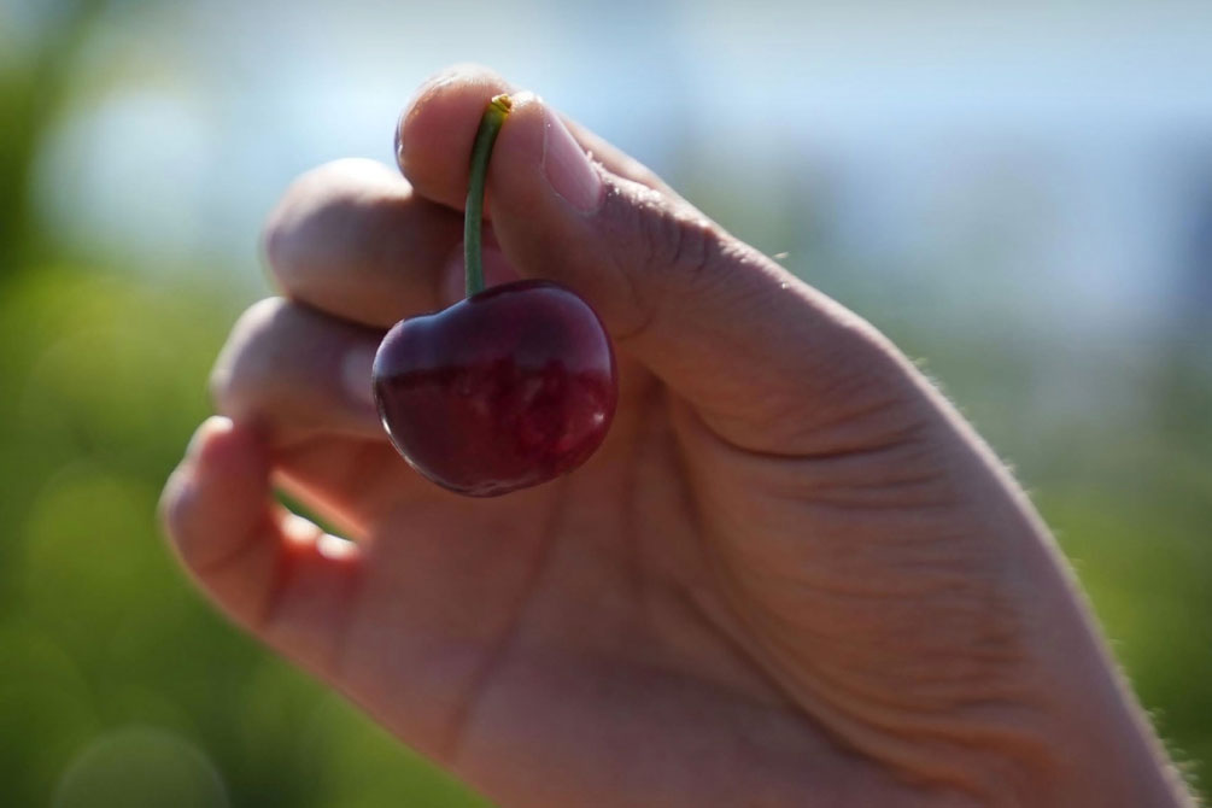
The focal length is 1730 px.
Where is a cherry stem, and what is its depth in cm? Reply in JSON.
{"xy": [478, 192], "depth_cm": 18.1}
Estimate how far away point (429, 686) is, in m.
0.231
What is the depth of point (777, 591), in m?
0.217
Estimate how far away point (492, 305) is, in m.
0.172
